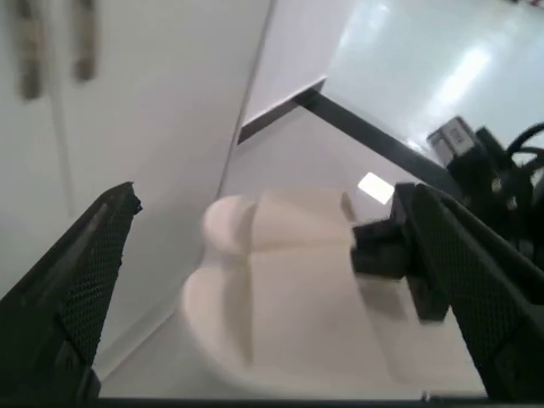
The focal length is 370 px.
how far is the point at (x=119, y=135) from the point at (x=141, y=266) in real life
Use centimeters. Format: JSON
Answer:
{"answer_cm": 23.3}
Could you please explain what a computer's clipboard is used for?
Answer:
It temporarily holds copied or cut content so that it can be pasted elsewhere.
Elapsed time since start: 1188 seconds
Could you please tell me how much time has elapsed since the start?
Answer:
1188 seconds
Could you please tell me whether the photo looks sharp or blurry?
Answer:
Much of the photo looks soft and blurry, especially the pale objects and surfaces.
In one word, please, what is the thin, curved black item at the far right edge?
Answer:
Cable
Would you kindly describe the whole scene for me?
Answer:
The view looks past dark gripper fingers at a white cabinet-like surface on the left and a pale, shiny floor crossed by a dark stripe. A blurry cream-coloured object with rounded parts is in the middle. Some black equipment with a cable is on the right.
